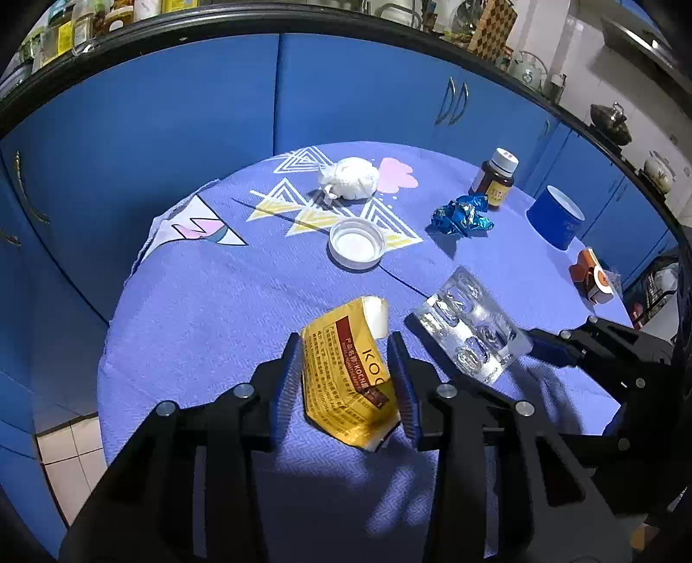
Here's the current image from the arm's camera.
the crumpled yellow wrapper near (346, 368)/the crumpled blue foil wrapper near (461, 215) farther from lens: The crumpled blue foil wrapper
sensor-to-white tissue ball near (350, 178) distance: 0.208 m
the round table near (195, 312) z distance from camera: 0.138 m
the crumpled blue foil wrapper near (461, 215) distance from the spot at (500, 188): 0.104 m
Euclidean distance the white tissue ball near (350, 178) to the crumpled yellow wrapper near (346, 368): 0.156 m
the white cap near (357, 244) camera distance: 0.187 m
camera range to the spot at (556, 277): 0.226 m
